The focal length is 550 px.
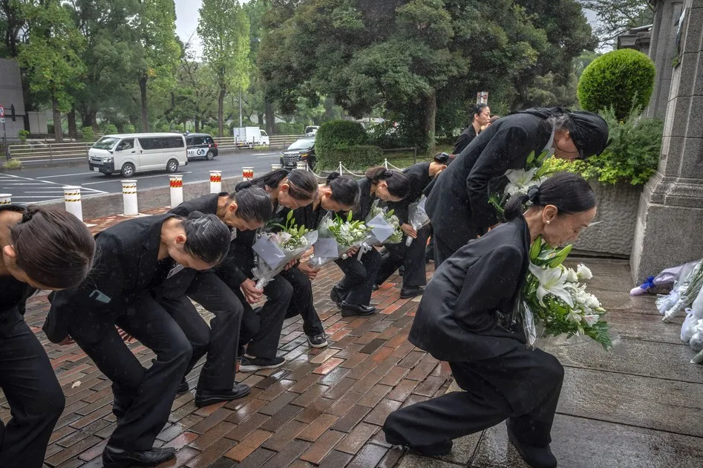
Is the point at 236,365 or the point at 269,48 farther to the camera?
the point at 269,48

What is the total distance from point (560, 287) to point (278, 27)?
21059 millimetres

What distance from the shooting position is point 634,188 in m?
6.73

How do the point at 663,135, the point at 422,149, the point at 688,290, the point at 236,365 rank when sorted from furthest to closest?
the point at 422,149 → the point at 663,135 → the point at 688,290 → the point at 236,365

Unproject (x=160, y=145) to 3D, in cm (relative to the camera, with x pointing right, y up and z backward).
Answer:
(-877, 404, -2505)

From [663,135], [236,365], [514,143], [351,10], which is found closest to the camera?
[514,143]

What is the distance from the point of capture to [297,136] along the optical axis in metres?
56.5

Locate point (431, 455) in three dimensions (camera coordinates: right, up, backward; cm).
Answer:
(44, -122, -302)

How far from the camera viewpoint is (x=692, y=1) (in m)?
5.47

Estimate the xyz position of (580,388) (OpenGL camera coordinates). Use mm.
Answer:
(1553, -1051, -3733)

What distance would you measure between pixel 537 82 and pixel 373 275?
70.7 ft

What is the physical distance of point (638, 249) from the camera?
601 cm

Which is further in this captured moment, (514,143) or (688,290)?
(688,290)

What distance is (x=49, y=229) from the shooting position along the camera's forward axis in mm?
2197

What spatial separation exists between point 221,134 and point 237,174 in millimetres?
24316

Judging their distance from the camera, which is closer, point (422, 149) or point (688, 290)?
point (688, 290)

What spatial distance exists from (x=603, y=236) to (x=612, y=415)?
4150mm

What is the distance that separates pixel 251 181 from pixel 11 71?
1521 inches

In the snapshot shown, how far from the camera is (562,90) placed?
87.0ft

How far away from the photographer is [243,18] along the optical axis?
147 ft

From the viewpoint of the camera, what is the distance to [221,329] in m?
3.79

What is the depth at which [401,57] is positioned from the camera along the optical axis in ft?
57.5

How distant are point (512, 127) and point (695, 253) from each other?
3.30 m
